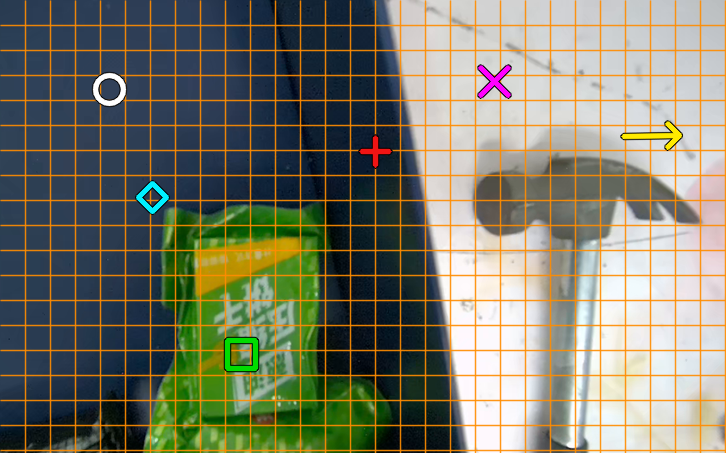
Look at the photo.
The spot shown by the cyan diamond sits 4 inches from the camera.
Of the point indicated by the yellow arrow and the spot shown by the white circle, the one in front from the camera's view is the spot shown by the white circle.
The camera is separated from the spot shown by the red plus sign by 3 inches.
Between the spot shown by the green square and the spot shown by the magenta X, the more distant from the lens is the spot shown by the magenta X.
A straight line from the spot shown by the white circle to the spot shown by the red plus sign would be 3 inches long.
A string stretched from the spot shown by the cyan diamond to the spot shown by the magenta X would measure 4 inches.
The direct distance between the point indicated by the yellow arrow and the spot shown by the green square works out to 6 inches.
